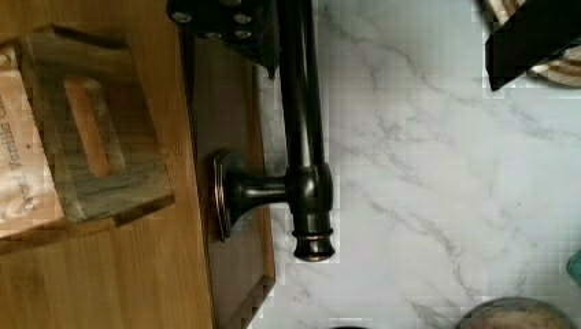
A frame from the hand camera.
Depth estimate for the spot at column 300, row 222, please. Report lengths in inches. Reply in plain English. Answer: The z-distance from the camera to the spot at column 300, row 222 is 9.4 inches.
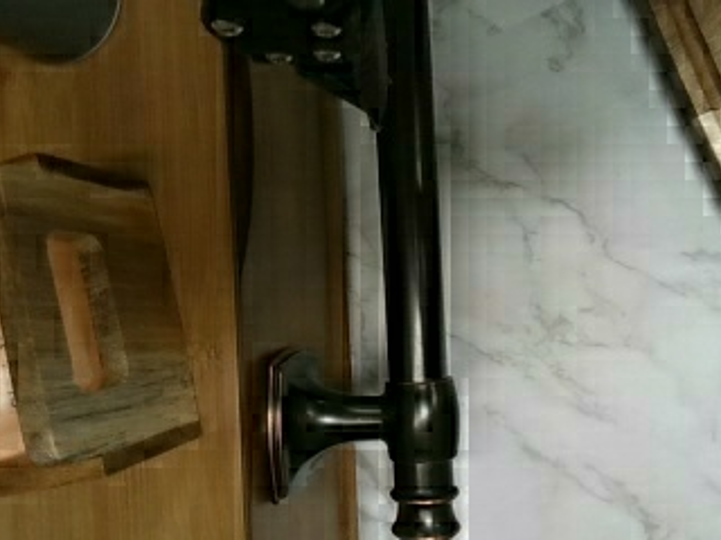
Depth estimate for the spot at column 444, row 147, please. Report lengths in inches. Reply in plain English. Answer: The z-distance from the camera to the spot at column 444, row 147 is 12.7 inches.
